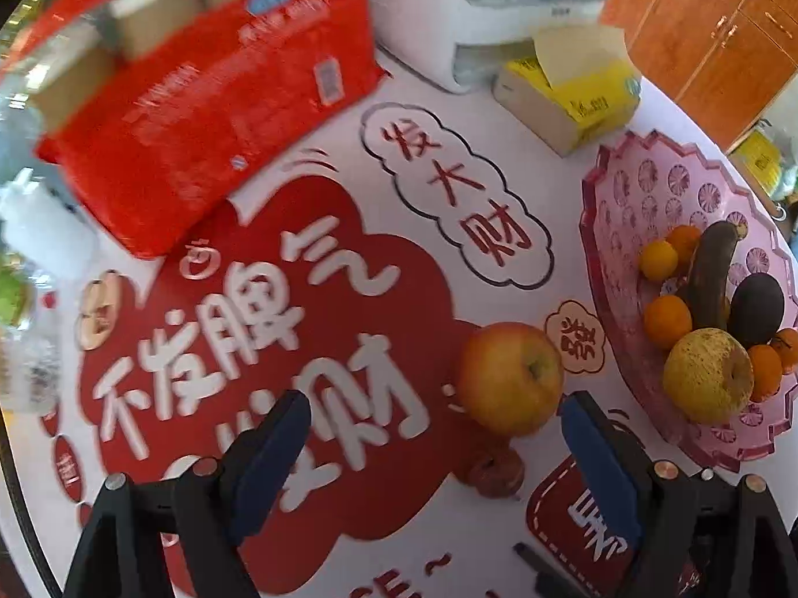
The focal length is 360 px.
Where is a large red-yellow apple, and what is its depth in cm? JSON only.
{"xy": [509, 381], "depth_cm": 17.2}
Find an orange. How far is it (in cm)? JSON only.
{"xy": [669, 322], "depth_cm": 21.4}
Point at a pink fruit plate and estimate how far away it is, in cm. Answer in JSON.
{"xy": [646, 186], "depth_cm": 25.5}
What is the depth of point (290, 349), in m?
0.224
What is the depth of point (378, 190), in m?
0.271
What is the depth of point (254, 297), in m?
0.233
